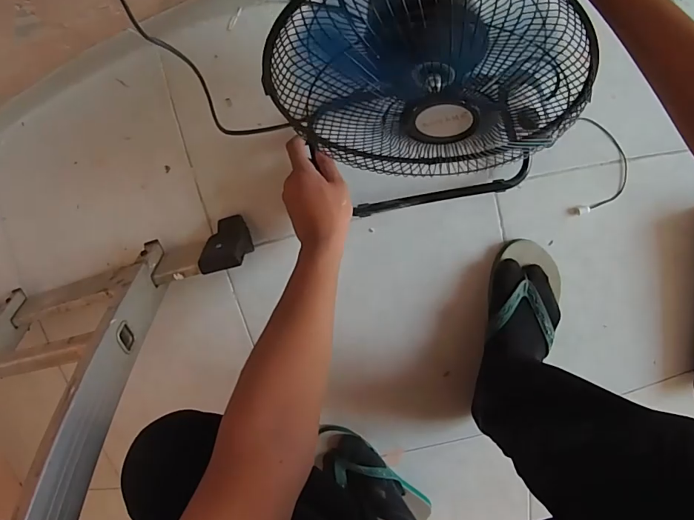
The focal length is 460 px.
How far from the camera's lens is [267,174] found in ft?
2.068

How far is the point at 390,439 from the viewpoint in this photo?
2.366 feet

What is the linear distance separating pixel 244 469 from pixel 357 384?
0.396m

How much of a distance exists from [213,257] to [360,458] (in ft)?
1.291

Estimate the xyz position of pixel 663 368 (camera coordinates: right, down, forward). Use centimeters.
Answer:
(56.6, 17.5, 65.2)

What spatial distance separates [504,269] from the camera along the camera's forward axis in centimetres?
59.9

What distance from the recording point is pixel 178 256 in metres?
0.601

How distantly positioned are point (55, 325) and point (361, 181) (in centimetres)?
57.8

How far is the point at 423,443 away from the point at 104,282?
1.885ft

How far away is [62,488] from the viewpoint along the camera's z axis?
0.305 m

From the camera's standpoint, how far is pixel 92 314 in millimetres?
640

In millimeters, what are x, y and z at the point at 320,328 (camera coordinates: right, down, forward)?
(-26, 69, 451)

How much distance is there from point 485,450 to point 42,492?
685 millimetres

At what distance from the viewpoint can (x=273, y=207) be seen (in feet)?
2.116

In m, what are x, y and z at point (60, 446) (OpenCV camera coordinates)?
(-0.257, 0.160, 0.324)

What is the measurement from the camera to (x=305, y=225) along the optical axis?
1.778ft

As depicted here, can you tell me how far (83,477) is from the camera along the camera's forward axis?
33.8 cm
